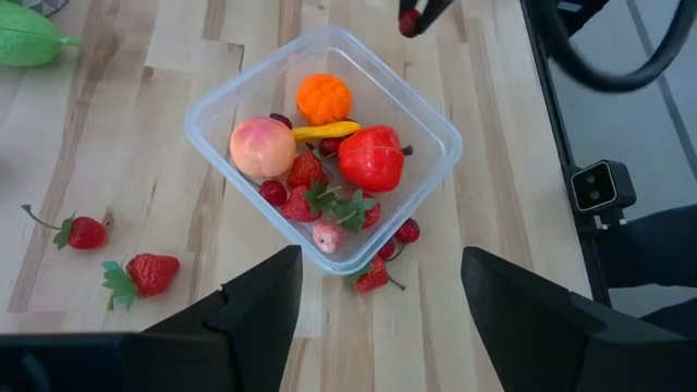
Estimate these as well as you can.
Q1. If the arm picks up objects in order from the left of the image to the right, which does it grab first, the stem near [25, 207] or the large red fruit near [371, 156]?
A1. the stem

Q2. Splitting the photo into two halves along a vertical line through the gripper, is the stem near [25, 207] missing from the right or left part?
A2. right

Q3. Poking the strawberry near [81, 234] so it moves toward the image's vertical centre line: left or right side?
A3. left

Q4. Which side edge of the image, right or left, would the strawberry near [81, 234] reach first if pushed sideways along the shortest route out?
A4. left

